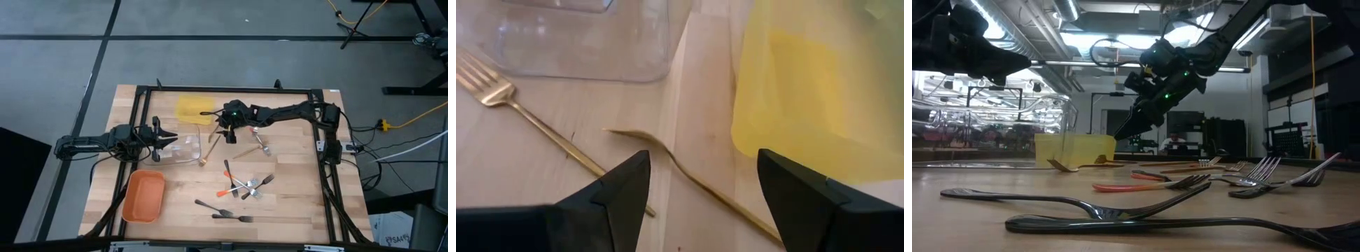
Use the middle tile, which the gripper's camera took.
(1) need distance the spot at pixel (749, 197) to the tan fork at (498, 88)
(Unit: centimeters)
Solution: 20.5 cm
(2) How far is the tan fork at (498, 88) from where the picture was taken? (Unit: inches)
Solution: 6.7 in
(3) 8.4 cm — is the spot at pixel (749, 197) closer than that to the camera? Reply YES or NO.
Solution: NO
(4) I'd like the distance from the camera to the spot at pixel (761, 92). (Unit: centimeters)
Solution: 13.0 cm
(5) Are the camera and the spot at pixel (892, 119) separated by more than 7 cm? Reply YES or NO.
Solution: YES
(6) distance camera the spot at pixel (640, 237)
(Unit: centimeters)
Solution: 14.1 cm
